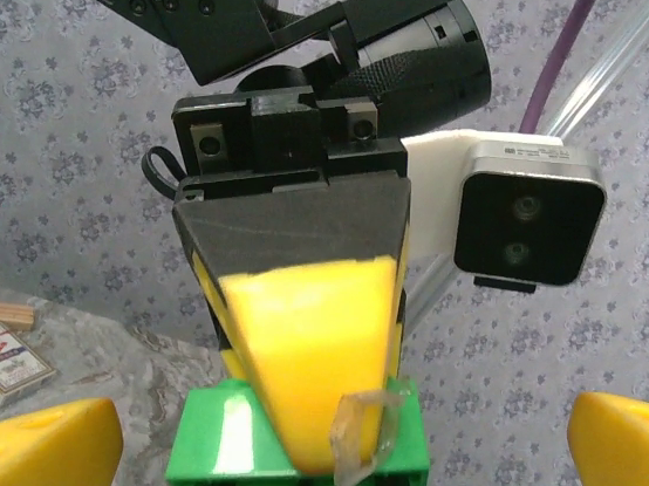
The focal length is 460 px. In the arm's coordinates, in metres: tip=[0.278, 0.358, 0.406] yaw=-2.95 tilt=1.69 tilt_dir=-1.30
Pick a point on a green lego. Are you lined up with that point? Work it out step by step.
Green lego: at (231, 476)
Going straight down, the gripper lands at: (346, 418)
Offset right in the picture: about -0.017 m
Offset up in the picture: about -0.014 m
Picture right, in the arm's axes = (cos(yaw), sin(yaw)) = (cos(-2.95), sin(-2.95)) = (-0.982, -0.190)
Picture up, in the arm's axes = (-sin(yaw), cos(yaw)) = (0.190, -0.982)
Move = offset right * picture right + offset up * picture up = -0.017 * (-0.982, -0.190) + (-0.014) * (0.190, -0.982) = (0.014, 0.017) m
Target = tip + move = (0.278, 0.358) + (0.014, 0.017) = (0.292, 0.375) m
Distance to move = sqrt(0.014^2 + 0.017^2) = 0.022 m
Lined up (within 0.02 m)? 0.022 >= 0.02, so no
